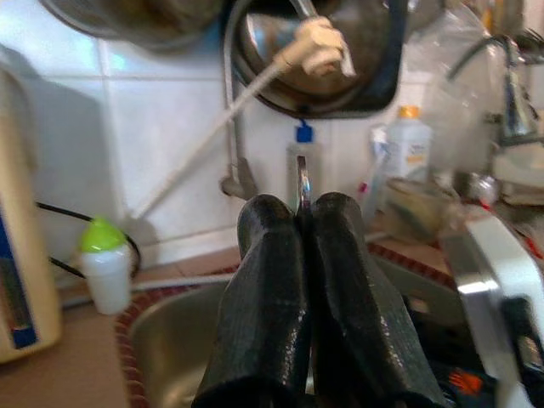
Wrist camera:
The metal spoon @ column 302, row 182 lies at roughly 9.4 cm from the camera.
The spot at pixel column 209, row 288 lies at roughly 47.0 cm from the camera.
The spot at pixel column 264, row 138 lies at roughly 58.1 cm from the camera.
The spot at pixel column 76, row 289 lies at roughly 43.5 cm from the camera.
